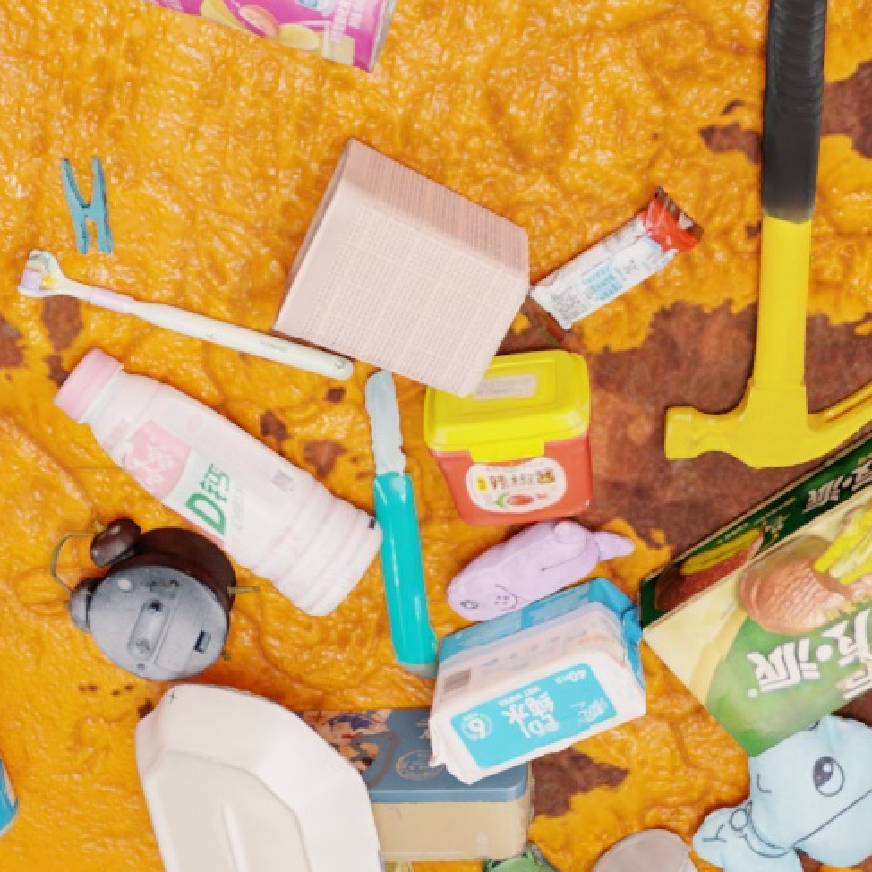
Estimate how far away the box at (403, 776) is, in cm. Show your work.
Opposite edges: (302, 714), (524, 849)
True span parallel to the image plane ≈ 16.1 cm
Apparent span = √((524 - 302)² + (849 - 714)²) = 260 px
Focal length ≈ 1640 px
Distance from the camera = focal length · true span / apparent span = 1640 · 16.1 / 260 = 101.6 cm
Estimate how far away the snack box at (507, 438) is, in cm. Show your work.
Opposite edges: (507, 354), (507, 525)
True span parallel to the image plane ≈ 9.5 cm
Apparent span = 525 - 354 = 171 px
Distance from the camera = focal length · true span / apparent span = 1640 · 9.5 / 171 = 91.1 cm
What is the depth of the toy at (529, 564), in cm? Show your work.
Opposite edges: (454, 612), (624, 536)
True span parallel to the image plane ≈ 10.9 cm
Apparent span = √((624 - 454)² + (612 - 536)²) = 186 px
Distance from the camera = focal length · true span / apparent span = 1640 · 10.9 / 186 = 96.1 cm
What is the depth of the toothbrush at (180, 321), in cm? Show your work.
Opposite edges: (22, 272), (352, 361)
True span parallel to the image plane ≈ 19.1 cm
Apparent span = √((352 - 22)² + (361 - 272)²) = 342 px
Distance from the camera = focal length · true span / apparent span = 1640 · 19.1 / 342 = 91.6 cm
